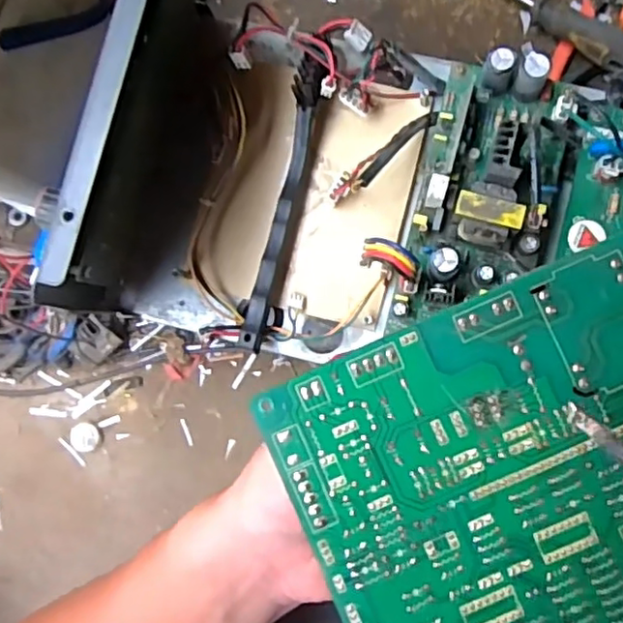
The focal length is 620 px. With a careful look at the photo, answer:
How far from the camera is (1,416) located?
143.6 centimetres

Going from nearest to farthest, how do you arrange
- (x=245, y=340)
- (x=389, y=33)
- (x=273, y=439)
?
1. (x=273, y=439)
2. (x=245, y=340)
3. (x=389, y=33)

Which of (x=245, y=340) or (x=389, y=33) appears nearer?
(x=245, y=340)

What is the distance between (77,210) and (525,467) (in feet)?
0.622

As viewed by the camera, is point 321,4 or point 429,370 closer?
point 429,370

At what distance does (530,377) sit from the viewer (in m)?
0.192

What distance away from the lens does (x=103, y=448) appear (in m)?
1.389

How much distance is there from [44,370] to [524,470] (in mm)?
1375

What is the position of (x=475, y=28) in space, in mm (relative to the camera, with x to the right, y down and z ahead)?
(147, -251, 544)

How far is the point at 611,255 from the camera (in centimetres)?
19.3

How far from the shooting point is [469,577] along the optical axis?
190mm

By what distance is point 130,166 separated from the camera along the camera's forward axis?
28.6 centimetres

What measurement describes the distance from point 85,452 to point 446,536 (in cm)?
133.5

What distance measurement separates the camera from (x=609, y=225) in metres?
0.332

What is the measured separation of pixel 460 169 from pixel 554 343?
16.6 cm

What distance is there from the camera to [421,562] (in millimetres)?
190

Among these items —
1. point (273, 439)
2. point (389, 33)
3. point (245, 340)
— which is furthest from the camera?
point (389, 33)

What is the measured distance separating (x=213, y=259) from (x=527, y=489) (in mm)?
233

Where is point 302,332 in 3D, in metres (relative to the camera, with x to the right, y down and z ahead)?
(-0.004, 0.012, 0.360)

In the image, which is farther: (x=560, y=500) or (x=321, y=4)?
(x=321, y=4)

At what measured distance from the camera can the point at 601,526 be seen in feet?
0.625

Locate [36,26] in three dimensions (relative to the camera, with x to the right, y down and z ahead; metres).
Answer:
(-0.188, -0.196, 0.436)
